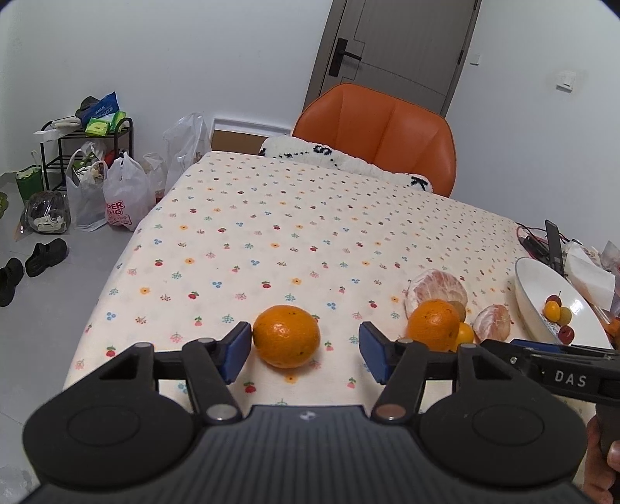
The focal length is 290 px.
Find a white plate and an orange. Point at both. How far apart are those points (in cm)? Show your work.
White plate: pixel (537, 282), depth ~ 31.2 cm
Orange: pixel (285, 333), depth ~ 15.2 cm
Gap across the image ~ 33.7 cm
Depth gap = 31.2 - 15.2 = 16.0 cm
Distance = sqrt(gap across the image**2 + depth gap**2) = sqrt(33.7**2 + 16.0**2) = 37.3 cm
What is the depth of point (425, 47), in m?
1.25
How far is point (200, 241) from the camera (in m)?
0.24
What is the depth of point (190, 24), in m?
1.06
